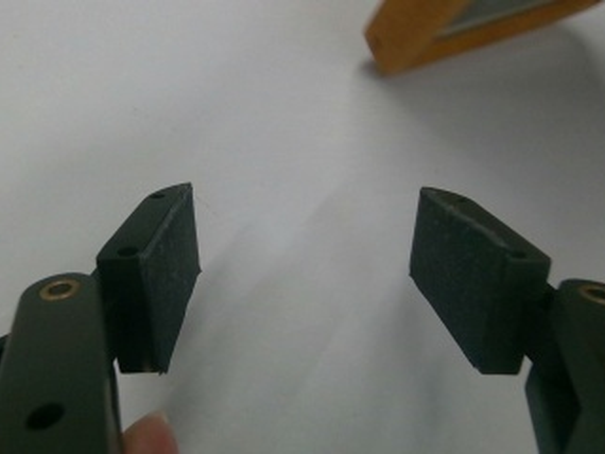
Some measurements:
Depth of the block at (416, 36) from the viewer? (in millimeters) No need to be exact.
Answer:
152 millimeters
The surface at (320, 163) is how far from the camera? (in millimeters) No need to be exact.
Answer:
152 millimeters
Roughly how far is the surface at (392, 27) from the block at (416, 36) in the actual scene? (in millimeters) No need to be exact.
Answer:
13 millimeters
